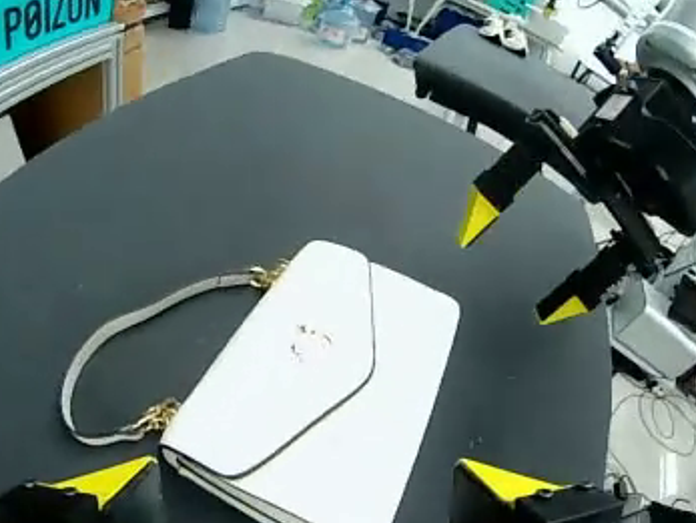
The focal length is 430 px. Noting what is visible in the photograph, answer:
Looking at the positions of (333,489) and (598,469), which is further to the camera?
(598,469)

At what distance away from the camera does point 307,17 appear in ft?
12.932

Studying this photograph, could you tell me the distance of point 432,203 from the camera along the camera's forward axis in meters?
0.533

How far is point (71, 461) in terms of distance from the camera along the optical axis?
0.210 metres

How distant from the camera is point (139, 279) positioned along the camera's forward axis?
0.328 meters

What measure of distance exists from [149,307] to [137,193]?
15.4cm

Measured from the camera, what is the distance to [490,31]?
6.053ft

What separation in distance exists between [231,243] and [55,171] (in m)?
0.240

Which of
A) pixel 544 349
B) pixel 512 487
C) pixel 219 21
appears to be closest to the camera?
pixel 512 487

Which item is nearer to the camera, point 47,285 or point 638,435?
point 47,285

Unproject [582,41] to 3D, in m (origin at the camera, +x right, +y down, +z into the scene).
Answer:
(2.648, -2.547, 3.768)

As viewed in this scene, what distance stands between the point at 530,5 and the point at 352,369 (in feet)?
16.808

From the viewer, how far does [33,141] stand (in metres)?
1.008

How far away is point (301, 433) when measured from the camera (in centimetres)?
22.6

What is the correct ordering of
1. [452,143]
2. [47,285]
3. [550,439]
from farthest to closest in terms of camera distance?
[452,143] → [550,439] → [47,285]

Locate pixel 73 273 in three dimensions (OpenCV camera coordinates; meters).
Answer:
(-0.235, 0.003, 0.311)

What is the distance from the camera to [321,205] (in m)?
0.465

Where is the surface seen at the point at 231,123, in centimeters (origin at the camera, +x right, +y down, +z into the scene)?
(-15.3, -19.3, 54.5)

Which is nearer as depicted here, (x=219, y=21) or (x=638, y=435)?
(x=638, y=435)

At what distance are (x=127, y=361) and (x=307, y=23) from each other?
14.875ft

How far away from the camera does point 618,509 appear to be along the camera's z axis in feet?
0.211

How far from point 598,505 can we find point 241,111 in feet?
2.000

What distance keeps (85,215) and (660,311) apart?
2037 millimetres
